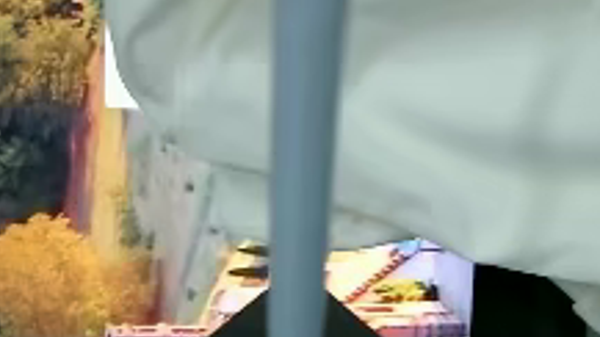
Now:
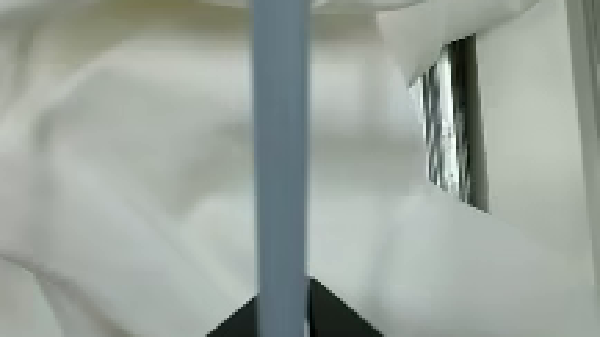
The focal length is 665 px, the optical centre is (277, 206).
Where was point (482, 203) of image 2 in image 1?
out of view
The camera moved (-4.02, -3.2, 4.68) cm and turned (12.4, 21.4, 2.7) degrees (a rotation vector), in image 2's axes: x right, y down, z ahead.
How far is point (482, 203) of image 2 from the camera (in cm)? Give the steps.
Match in image 1: out of view, so can't triangulate
Estimated depth ≈ 35.3 cm
